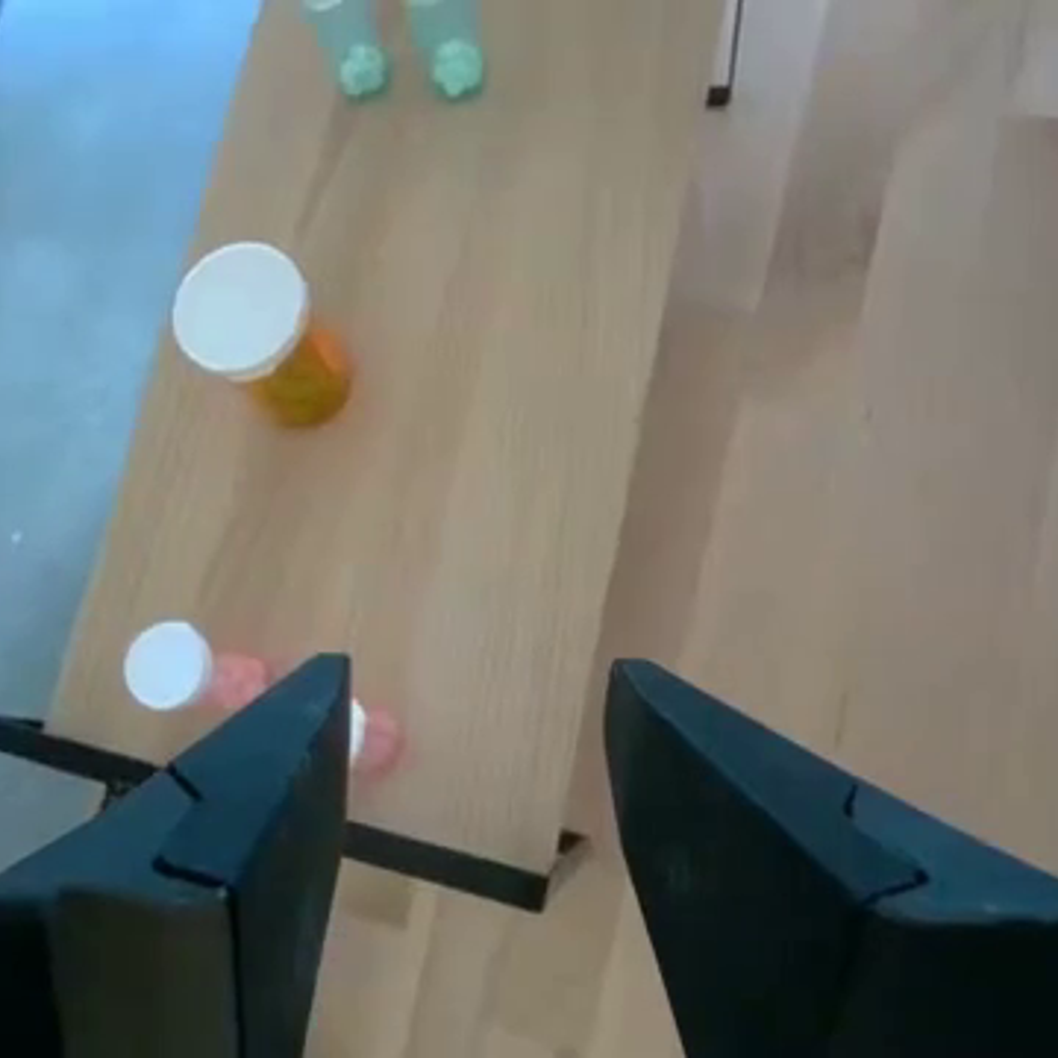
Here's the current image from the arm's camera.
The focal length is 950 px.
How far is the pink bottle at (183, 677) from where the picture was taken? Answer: about 28.4 centimetres
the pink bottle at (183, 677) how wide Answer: about 2.3 centimetres
